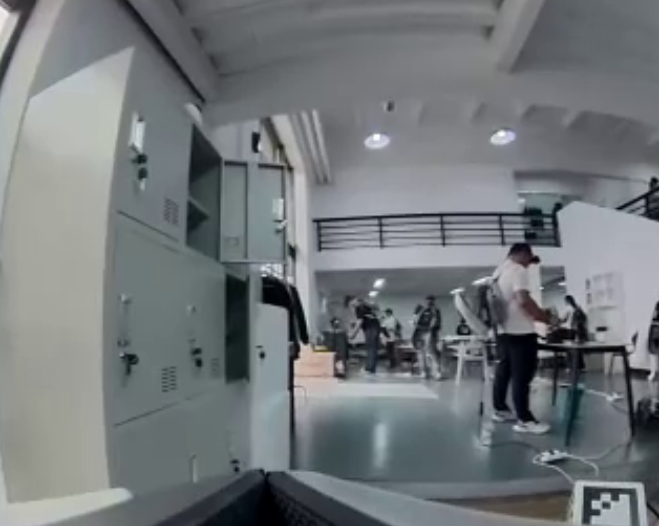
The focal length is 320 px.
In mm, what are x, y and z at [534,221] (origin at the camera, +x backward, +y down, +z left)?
(-5300, -797, -3541)

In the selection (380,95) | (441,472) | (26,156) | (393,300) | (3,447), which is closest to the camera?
(3,447)

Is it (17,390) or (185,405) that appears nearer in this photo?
(17,390)

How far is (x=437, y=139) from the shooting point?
5.477 meters

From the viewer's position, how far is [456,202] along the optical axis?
17.482 ft

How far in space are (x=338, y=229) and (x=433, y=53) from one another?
11.648 feet

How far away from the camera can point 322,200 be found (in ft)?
17.836

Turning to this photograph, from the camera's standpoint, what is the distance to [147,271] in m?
0.650

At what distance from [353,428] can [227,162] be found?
2.365 meters

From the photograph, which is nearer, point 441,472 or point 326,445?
point 441,472

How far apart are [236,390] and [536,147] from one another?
6314mm

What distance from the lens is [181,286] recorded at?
0.799 metres

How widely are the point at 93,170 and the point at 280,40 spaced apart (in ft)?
5.641

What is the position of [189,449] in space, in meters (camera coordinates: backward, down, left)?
(-0.727, 0.523, 0.378)

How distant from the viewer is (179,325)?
30.01 inches

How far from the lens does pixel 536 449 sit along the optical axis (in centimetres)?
194.8

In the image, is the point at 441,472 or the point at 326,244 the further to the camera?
the point at 326,244

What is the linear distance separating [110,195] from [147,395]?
1.466 feet

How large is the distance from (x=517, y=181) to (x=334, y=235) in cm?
333.2

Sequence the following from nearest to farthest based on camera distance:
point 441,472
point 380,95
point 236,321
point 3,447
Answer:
1. point 3,447
2. point 236,321
3. point 441,472
4. point 380,95

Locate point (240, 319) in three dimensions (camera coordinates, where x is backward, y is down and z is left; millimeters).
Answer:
(-1107, 204, 322)

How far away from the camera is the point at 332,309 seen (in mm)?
5120

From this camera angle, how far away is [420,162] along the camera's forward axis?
5476 millimetres
